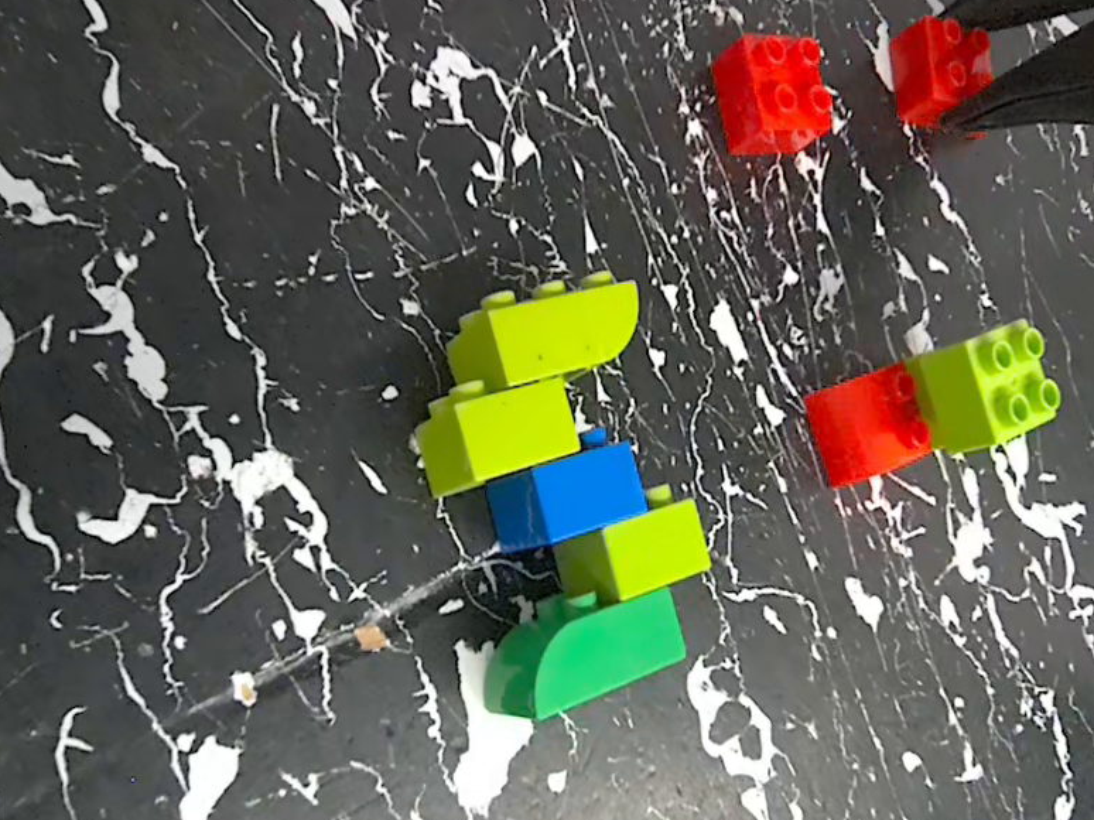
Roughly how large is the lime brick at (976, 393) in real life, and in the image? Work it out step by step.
Real size ≈ 3.8 cm
Edge pixels: (922, 413), (1042, 371)
Size in pixels = √((1042 - 922)² + (413 - 371)²) = 127 px
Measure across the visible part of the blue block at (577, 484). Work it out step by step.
Real size ≈ 4.0 cm
Edge pixels: (493, 512), (636, 466)
Size in pixels = √((636 - 493)² + (512 - 466)²) = 150 px
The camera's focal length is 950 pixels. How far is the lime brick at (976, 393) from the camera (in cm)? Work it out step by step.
Distance = focal length · real size / size in pixels = 950 · 3.8 / 127 = 28.4 cm
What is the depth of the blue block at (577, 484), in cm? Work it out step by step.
Distance = focal length · real size / size in pixels = 950 · 4.0 / 150 = 25.3 cm
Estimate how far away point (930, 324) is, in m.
0.362
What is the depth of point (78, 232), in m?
0.226
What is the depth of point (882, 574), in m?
0.332
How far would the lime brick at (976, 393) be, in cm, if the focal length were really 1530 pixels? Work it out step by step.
Distance = focal length · real size / size in pixels = 1530 · 3.8 / 127 = 45.8 cm
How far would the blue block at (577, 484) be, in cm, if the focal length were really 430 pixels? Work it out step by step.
Distance = focal length · real size / size in pixels = 430 · 4.0 / 150 = 11.5 cm
